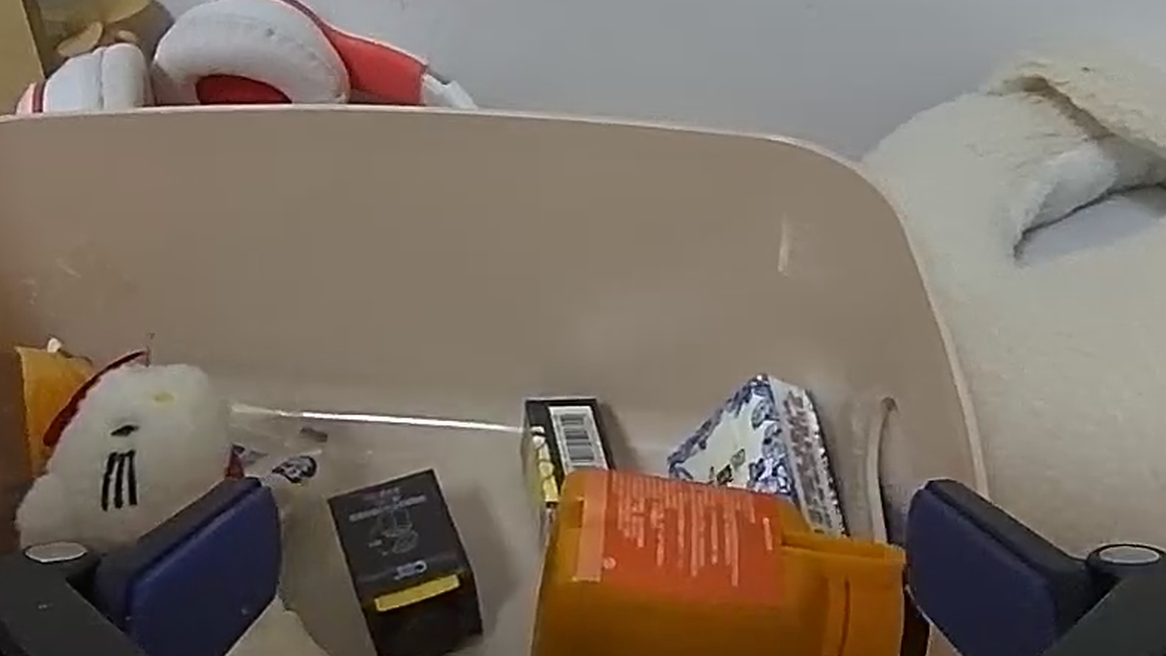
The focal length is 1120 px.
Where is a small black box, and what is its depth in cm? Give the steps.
Pixel: (409, 568)
Edge pixels: (354, 586), (464, 552)
Size in the image = sqrt((464 - 354)^2 + (586 - 552)^2) = 115 px
True size ≈ 3.1 cm
Distance from the camera = focal length * true size / size in the image = 1120 * 3.1 / 115 = 30.2 cm
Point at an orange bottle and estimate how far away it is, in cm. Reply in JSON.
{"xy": [683, 601], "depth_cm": 21.5}
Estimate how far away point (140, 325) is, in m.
0.34
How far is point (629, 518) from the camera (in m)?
0.23
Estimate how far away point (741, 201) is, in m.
0.30
